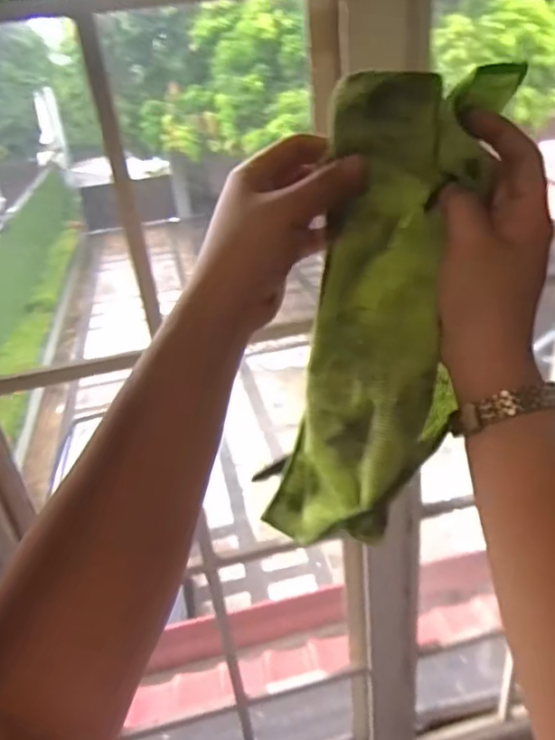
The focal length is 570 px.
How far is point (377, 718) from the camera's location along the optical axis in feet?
2.679

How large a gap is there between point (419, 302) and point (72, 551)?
0.726 feet

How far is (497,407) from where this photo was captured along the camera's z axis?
0.278 m

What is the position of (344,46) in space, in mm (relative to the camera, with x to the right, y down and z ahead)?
(48, -233, 409)

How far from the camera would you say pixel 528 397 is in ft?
0.908

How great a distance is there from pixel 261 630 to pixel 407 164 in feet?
5.840

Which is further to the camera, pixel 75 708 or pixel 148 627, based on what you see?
pixel 148 627

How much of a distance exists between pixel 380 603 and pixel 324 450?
433mm

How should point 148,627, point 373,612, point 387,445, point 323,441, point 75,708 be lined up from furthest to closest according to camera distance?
point 373,612, point 323,441, point 387,445, point 148,627, point 75,708

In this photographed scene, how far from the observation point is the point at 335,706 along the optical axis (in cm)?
102.3

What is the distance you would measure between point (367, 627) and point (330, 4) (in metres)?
0.670

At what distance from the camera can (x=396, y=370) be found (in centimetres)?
31.6

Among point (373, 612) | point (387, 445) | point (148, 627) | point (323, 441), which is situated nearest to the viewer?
point (148, 627)

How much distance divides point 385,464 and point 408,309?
0.288 ft

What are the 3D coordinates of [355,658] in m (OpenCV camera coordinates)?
(0.109, 0.403, 0.795)

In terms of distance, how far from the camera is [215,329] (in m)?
0.295

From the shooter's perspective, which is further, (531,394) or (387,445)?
(387,445)

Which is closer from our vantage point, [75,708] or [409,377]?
[75,708]

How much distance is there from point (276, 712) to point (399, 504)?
65.6 centimetres

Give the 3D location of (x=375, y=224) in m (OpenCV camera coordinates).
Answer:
(0.056, -0.083, 0.326)

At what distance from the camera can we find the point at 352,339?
0.339m

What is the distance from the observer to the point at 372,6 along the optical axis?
39.4 centimetres

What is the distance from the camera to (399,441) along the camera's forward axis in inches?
12.47
